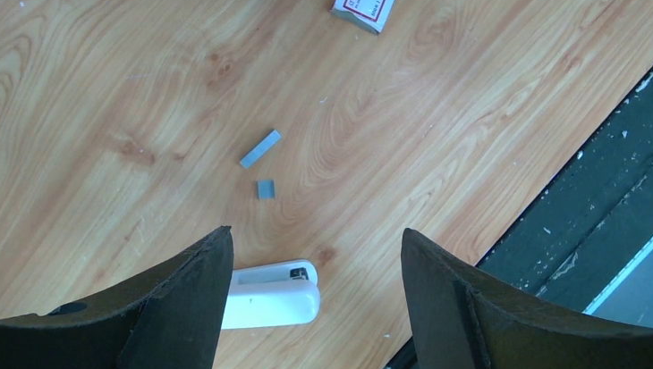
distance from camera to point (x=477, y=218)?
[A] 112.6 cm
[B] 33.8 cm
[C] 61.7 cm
B
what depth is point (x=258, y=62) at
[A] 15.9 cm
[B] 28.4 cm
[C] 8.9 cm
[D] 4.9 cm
B
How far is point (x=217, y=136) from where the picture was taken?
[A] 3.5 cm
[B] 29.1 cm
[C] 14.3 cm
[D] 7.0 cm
B
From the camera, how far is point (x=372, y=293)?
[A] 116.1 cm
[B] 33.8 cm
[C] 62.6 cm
B
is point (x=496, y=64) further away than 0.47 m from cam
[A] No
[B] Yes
A
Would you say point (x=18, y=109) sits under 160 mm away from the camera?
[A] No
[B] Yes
A
